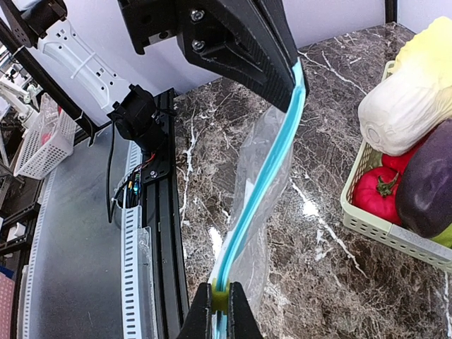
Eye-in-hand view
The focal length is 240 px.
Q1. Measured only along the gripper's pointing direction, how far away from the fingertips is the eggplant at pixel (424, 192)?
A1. Roughly 0.074 m.

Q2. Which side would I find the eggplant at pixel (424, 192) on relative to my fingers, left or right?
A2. Right for the eggplant at pixel (424, 192).

